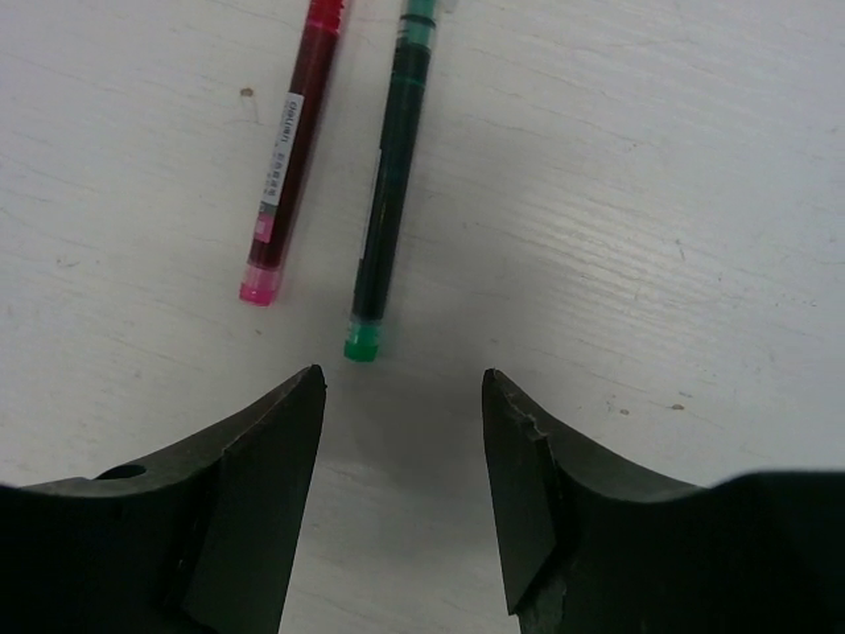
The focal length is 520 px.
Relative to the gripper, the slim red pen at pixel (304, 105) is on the left.
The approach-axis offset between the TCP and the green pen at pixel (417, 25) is 61mm.
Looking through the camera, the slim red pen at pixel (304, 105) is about 137mm away.
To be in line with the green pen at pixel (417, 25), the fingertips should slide 5mm to the right.
